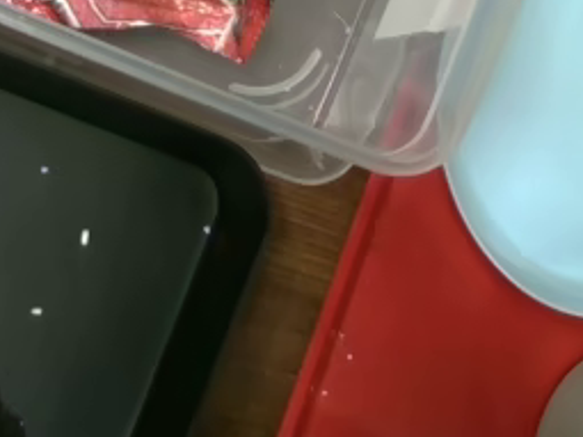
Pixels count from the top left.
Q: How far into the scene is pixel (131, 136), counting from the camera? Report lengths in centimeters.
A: 27.2 centimetres
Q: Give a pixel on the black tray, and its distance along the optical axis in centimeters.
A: (78, 202), 27.1 centimetres
